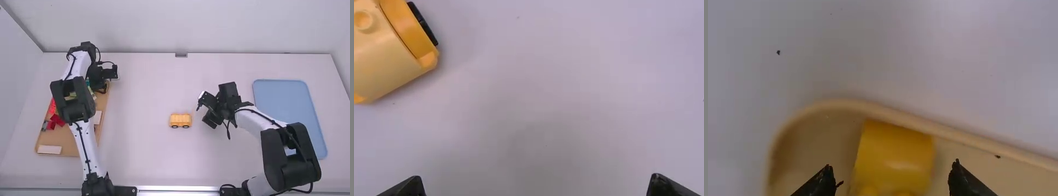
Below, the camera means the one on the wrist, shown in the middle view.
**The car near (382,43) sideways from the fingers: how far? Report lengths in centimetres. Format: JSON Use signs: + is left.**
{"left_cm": 7.3}

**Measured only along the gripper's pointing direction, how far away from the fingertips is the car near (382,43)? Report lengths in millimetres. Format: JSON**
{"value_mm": 39}

